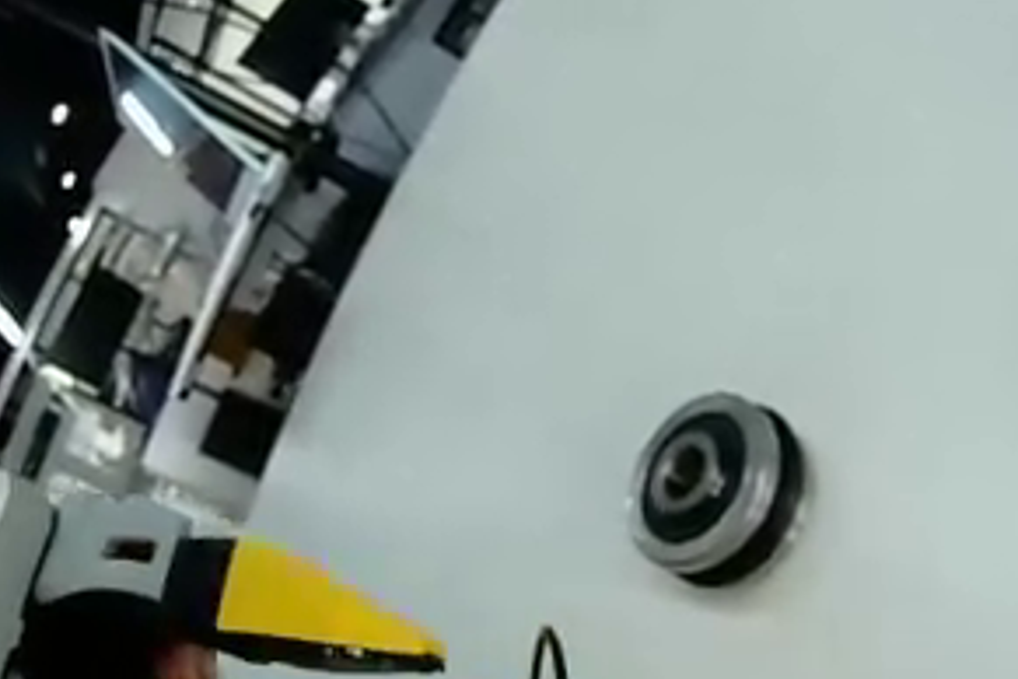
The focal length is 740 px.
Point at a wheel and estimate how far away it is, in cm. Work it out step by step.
Location: (711, 481)
Endpoints: (673, 575), (759, 403)
Size in pixels = sqrt((759 - 673)^2 + (575 - 403)^2) = 192 px
Actual size: about 4.1 cm
Distance = focal length * actual size / size in pixels = 740 * 4.1 / 192 = 15.8 cm
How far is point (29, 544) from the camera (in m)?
0.153
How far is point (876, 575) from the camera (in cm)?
13.2
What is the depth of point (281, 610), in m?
0.126
